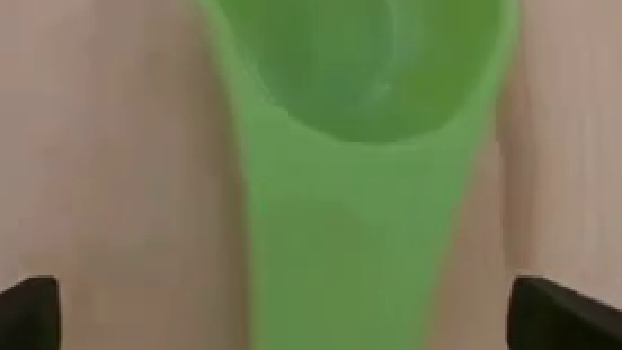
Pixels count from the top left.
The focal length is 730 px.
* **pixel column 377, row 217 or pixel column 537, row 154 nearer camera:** pixel column 377, row 217
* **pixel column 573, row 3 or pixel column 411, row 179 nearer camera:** pixel column 411, row 179
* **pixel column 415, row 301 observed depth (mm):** 141
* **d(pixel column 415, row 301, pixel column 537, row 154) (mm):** 58
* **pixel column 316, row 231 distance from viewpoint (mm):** 133
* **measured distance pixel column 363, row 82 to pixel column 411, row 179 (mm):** 23
